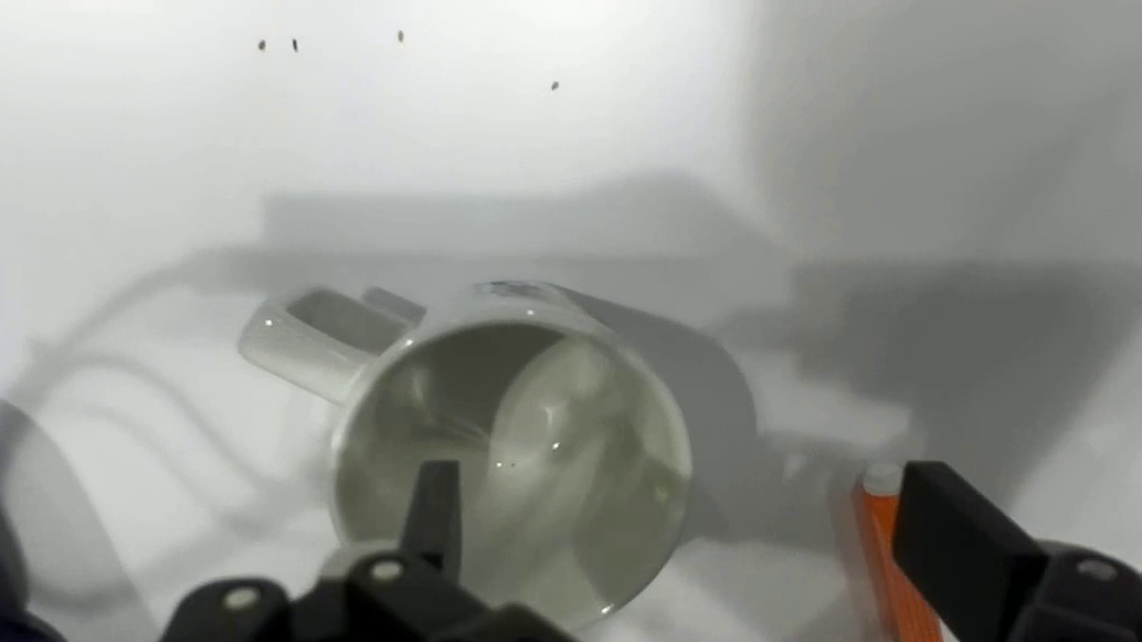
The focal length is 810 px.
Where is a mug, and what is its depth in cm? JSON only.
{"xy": [504, 388], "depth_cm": 29.0}
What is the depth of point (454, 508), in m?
0.14
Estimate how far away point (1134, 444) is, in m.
0.31
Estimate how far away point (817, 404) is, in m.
0.30
